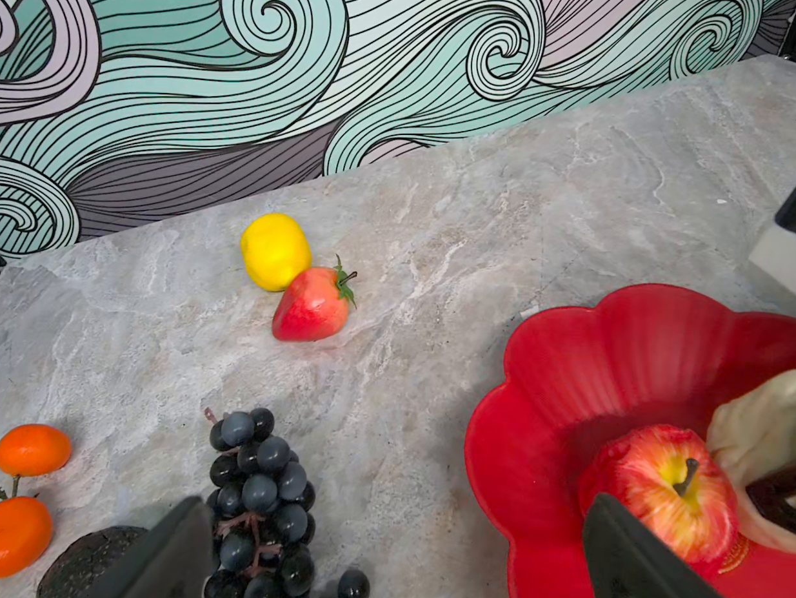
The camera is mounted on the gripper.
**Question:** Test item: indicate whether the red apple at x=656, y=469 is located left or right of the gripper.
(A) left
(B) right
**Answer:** (B)

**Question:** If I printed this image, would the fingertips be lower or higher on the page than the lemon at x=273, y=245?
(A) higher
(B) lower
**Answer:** (B)

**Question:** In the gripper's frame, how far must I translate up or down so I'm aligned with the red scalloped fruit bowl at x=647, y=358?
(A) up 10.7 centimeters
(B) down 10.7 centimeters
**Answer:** (B)

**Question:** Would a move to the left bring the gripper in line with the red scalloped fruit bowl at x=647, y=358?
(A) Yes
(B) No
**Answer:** (B)

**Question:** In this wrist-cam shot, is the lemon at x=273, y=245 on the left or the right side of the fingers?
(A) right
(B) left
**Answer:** (B)

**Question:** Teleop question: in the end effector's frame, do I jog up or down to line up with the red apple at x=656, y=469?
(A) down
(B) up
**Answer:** (A)

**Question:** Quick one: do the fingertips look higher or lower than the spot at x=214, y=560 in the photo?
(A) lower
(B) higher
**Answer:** (B)

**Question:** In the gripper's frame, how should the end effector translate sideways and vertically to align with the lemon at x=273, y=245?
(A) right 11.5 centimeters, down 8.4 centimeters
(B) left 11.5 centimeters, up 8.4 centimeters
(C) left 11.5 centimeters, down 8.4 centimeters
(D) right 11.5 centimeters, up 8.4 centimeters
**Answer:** (C)

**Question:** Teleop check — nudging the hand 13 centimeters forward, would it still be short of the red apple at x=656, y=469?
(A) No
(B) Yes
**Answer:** (A)

